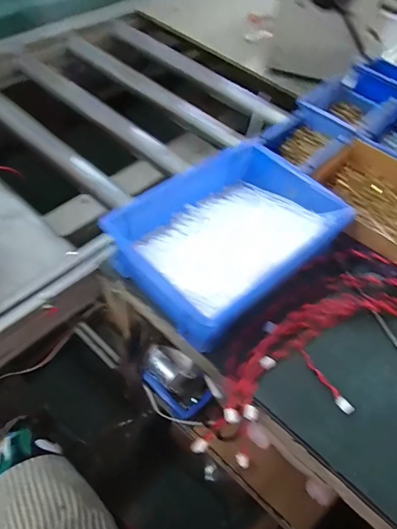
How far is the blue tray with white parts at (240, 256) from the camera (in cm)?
52.7
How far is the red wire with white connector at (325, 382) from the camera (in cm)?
45.9
